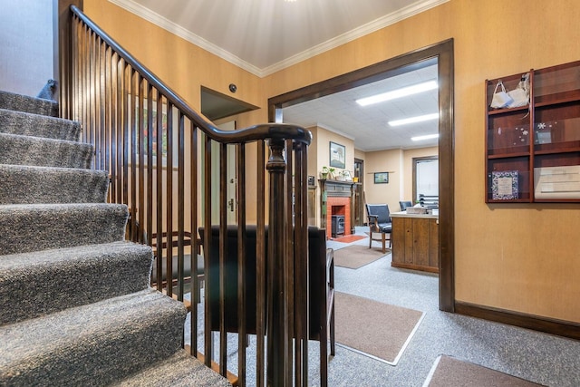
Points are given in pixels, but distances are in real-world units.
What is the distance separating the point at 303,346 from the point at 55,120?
222 cm

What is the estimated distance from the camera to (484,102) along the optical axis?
2207 millimetres

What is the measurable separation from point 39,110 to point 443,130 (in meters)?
3.40

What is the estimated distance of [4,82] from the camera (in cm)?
260

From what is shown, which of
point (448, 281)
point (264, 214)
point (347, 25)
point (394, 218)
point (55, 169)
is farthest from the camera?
point (394, 218)

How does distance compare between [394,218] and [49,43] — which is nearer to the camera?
[49,43]

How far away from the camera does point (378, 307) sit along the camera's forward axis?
2.46m

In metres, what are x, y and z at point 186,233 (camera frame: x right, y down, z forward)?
(-1.04, 0.40, 2.59)

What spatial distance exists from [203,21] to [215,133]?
2.48m

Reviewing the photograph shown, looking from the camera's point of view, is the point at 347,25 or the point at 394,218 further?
the point at 394,218

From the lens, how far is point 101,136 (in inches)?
67.7

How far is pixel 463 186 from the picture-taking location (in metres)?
2.30

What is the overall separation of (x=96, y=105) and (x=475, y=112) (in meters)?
2.97

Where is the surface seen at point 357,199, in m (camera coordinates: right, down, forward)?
(2.35, 0.22, 9.04)

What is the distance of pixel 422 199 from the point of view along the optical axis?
28.8 feet

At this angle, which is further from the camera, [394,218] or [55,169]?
[394,218]

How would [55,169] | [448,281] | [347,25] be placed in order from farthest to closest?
1. [347,25]
2. [448,281]
3. [55,169]

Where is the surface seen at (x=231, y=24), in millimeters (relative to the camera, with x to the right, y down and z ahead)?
(-636, -1834, 2826)

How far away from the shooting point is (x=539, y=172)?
200 centimetres

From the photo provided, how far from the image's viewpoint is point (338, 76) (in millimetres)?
3057

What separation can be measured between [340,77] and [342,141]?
4.39 metres

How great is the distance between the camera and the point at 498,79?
7.04 ft

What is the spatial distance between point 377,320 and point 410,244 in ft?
6.34
